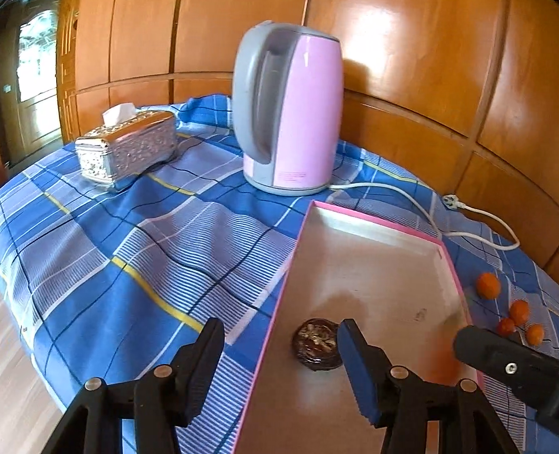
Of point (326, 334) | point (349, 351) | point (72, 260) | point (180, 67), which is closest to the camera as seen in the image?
point (349, 351)

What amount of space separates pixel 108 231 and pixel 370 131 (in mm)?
496

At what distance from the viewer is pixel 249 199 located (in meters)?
0.34

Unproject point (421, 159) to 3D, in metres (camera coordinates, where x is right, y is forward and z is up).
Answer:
(0.294, 0.447, 0.149)

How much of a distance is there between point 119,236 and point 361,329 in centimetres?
28.0

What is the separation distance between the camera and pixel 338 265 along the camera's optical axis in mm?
256

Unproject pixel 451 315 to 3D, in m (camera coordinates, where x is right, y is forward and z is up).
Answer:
(0.188, 0.209, -0.090)

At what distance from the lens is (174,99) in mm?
622

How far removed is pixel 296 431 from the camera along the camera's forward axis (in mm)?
121

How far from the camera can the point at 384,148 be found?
0.47m

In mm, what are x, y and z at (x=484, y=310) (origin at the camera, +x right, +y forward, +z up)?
(282, 238, -103)

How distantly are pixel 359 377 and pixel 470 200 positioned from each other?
0.54m

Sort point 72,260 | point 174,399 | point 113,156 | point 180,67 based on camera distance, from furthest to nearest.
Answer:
point 180,67 > point 113,156 > point 72,260 > point 174,399

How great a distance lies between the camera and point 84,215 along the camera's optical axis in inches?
11.17

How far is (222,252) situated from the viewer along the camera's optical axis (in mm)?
250

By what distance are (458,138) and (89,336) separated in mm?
641

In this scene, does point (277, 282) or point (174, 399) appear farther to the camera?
point (277, 282)

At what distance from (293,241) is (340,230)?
67 mm

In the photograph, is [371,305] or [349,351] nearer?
[349,351]

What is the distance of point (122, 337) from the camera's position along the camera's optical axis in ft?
0.51

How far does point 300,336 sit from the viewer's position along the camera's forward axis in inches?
6.29

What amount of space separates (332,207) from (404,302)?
0.14 m

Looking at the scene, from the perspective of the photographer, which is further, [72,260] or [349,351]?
[72,260]
